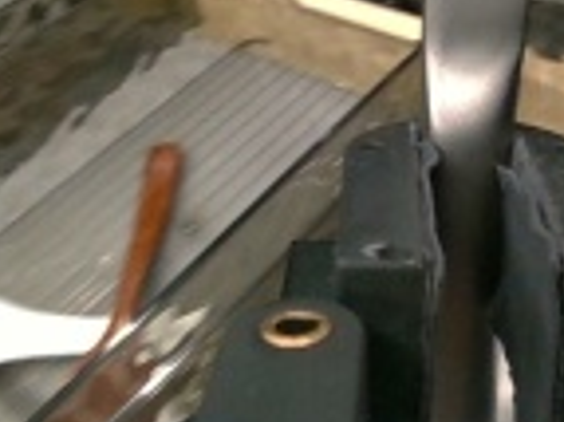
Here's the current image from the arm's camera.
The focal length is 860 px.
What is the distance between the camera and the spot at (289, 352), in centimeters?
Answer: 6.8 cm.
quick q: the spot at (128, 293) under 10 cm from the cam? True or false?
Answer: False.
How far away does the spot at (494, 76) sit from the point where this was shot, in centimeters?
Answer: 9.0 cm.
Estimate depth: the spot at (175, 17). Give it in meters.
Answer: 0.471 m.
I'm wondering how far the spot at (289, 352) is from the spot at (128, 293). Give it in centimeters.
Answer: 29.3 cm.
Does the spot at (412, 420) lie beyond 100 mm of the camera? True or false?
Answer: False.
